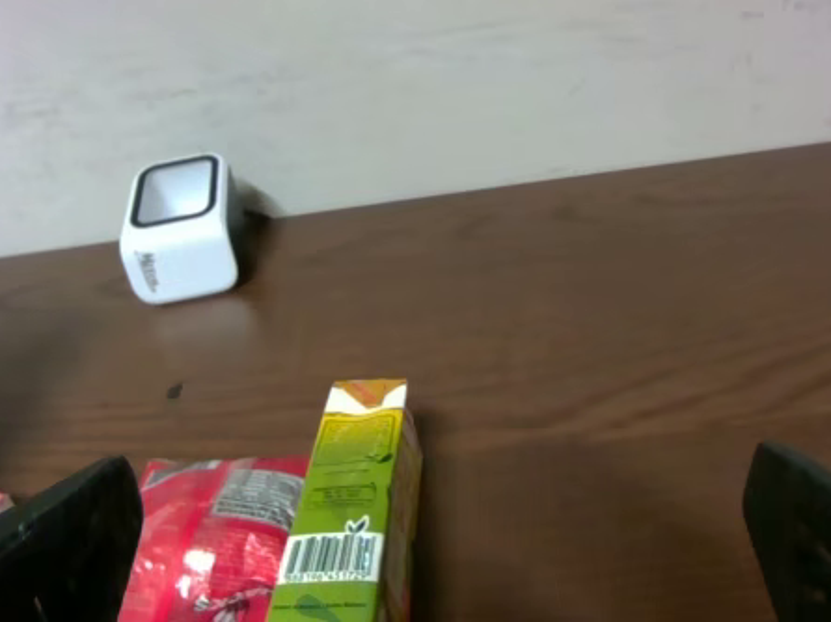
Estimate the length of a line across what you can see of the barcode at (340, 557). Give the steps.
Real span ≈ 3.4 cm
Opposite edges: (286, 557), (379, 557)
Span in the image = 379 − 286 = 93 px
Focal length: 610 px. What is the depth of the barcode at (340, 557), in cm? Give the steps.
Distance = focal length × real span / span in the image = 610 × 3.4 / 93 = 22.3 cm
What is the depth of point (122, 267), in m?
0.586
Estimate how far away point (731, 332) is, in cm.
37.1
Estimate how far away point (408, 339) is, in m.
0.416
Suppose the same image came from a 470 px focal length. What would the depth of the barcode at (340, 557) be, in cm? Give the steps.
Distance = focal length × real span / span in the image = 470 × 3.4 / 93 = 17.2 cm
